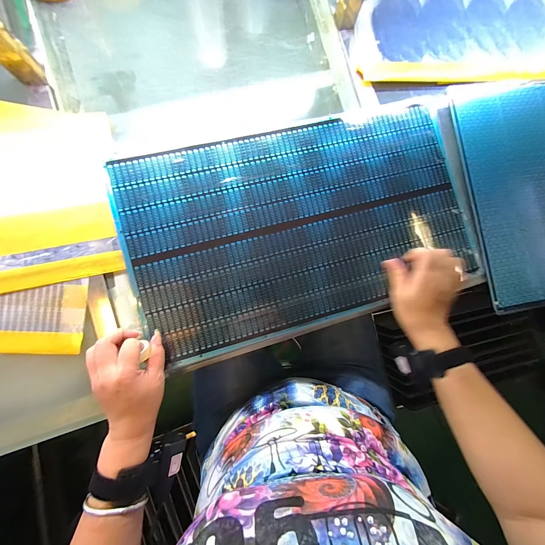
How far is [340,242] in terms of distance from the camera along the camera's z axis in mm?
383

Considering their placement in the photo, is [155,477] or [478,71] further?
[478,71]

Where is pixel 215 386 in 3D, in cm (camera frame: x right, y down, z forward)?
(-11.0, 22.0, 45.4)

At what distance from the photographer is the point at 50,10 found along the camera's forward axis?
13.98 inches

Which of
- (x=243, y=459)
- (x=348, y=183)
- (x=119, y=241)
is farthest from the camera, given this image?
(x=348, y=183)

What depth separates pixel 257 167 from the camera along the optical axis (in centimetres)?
37.6

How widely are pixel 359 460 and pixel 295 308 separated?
19.7cm

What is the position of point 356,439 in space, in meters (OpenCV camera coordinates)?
(0.105, 0.210, 0.296)

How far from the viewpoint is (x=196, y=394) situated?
461 millimetres

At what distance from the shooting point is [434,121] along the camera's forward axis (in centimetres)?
41.8

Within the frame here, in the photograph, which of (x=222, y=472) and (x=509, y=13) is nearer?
(x=222, y=472)

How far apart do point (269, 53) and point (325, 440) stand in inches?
22.71

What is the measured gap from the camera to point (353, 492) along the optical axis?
0.587ft

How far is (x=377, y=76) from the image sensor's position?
402 mm

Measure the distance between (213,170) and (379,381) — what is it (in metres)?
0.492

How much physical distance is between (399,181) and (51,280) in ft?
1.809

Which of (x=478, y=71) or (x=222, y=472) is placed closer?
(x=222, y=472)

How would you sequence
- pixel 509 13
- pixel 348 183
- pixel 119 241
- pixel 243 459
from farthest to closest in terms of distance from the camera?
pixel 509 13 > pixel 348 183 > pixel 119 241 > pixel 243 459

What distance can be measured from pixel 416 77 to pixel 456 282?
14.13 inches

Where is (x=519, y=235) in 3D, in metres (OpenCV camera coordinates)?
(0.429, -0.064, 0.409)

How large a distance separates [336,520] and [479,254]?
1.477ft

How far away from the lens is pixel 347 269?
38.2 centimetres

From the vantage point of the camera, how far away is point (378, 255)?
1.279ft
